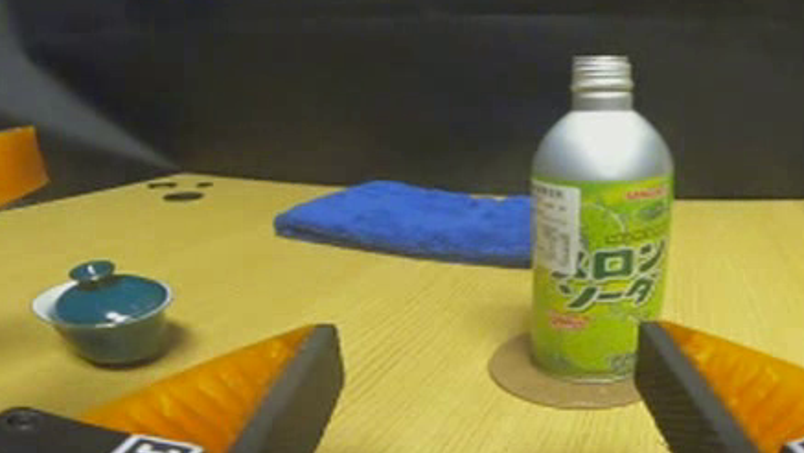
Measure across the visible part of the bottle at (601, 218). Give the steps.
Real size ≈ 6.1 cm
Opposite edges: (531, 217), (669, 219)
Apparent size = √((669 - 531)² + (219 - 217)²) = 138 px
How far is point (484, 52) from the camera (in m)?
0.554
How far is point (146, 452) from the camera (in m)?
0.066
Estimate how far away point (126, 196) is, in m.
0.607
